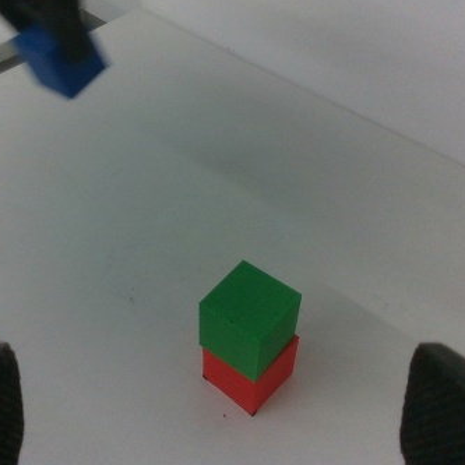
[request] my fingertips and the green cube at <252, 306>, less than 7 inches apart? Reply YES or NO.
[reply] NO.
